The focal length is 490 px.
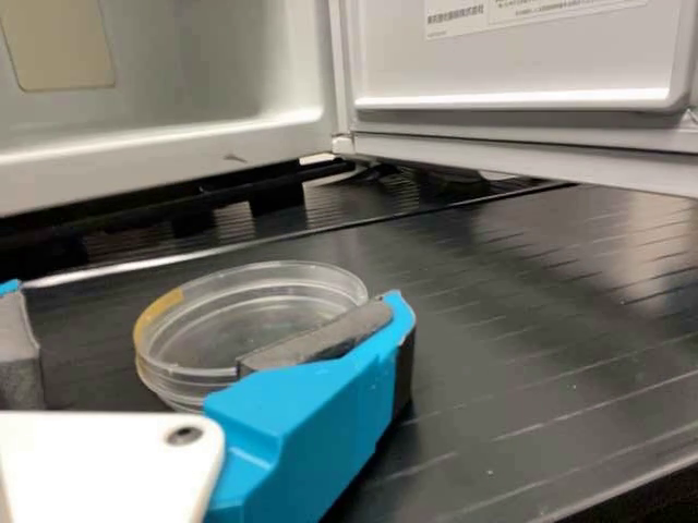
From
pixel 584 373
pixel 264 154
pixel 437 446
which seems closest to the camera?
pixel 437 446

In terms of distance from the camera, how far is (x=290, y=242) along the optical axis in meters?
0.345

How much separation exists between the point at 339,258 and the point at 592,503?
202 millimetres

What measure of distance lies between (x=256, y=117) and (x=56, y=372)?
0.394 metres

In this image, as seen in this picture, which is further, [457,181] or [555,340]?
[457,181]

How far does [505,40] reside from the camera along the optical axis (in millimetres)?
286

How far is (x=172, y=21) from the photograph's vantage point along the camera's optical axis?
61.3cm

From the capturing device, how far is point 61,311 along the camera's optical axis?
0.866 feet

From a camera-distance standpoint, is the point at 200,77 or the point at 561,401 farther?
the point at 200,77

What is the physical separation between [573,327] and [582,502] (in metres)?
0.092

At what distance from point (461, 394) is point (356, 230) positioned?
0.664 ft

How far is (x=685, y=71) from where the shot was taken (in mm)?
207

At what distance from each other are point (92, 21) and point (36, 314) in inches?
17.02

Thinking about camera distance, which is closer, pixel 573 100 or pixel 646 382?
pixel 646 382

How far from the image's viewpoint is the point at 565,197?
0.383 meters

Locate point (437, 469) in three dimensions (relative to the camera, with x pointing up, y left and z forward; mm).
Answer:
(-59, -26, 137)

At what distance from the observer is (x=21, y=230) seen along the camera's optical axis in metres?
0.318

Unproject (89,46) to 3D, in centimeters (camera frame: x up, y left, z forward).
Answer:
(24.0, 28.9, 56.0)

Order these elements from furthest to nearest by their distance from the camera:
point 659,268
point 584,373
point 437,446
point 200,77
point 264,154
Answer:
point 200,77 → point 264,154 → point 659,268 → point 584,373 → point 437,446

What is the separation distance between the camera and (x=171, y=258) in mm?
332

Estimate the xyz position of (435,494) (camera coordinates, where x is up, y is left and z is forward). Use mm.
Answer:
(-62, -24, 129)

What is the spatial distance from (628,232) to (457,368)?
0.604 ft

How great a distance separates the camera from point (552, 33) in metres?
0.260
